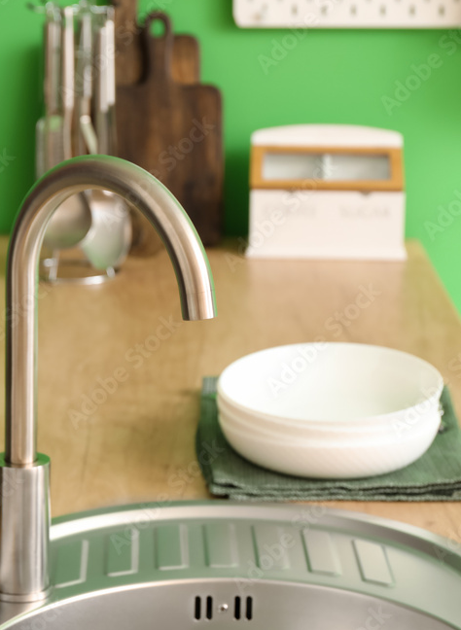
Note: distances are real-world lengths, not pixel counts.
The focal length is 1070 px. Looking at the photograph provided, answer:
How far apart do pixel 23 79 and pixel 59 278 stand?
0.45 m

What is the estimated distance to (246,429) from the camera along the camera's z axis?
1100 millimetres

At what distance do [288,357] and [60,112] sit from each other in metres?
0.82

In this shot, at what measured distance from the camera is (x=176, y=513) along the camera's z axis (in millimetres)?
1066

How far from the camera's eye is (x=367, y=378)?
4.19 feet

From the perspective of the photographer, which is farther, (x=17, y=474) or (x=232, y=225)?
(x=232, y=225)

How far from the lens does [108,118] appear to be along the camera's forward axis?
6.37 ft

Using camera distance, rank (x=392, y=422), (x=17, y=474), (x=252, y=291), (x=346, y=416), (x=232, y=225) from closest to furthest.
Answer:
(x=17, y=474)
(x=392, y=422)
(x=346, y=416)
(x=252, y=291)
(x=232, y=225)

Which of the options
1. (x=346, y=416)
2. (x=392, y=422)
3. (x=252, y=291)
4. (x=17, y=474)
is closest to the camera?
(x=17, y=474)

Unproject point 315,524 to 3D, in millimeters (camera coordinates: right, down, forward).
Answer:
(85, 209, 1058)

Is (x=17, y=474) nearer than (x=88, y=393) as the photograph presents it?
Yes

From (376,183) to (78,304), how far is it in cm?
59

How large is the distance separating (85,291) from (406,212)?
2.30ft

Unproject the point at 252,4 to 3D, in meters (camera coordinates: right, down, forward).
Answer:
(0.04, -0.57, 2.00)

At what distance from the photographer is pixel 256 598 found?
971 millimetres

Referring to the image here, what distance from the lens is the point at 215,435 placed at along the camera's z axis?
1.20 metres

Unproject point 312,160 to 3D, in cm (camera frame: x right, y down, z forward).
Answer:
(15, -28, 196)

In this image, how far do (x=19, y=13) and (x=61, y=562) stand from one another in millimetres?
1321

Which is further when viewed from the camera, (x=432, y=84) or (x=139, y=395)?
(x=432, y=84)

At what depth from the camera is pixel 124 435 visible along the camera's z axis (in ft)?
4.06

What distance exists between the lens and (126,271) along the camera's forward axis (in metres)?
1.89

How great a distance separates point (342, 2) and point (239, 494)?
121 cm

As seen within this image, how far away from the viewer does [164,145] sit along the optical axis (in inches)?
78.9
